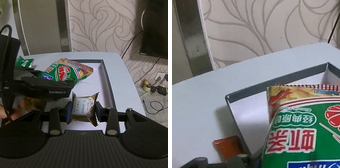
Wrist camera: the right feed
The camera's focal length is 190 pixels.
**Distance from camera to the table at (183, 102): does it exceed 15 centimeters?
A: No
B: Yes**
B

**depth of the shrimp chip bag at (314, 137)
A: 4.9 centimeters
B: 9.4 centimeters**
B

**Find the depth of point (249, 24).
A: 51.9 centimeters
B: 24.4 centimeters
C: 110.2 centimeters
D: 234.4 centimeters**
A

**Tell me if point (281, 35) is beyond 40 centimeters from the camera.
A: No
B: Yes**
B

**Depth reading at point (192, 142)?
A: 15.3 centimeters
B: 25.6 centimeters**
B

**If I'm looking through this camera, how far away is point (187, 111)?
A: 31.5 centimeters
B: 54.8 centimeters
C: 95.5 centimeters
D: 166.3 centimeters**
A

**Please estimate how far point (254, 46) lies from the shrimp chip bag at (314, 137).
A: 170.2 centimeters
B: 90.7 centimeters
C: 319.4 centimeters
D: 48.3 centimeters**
D

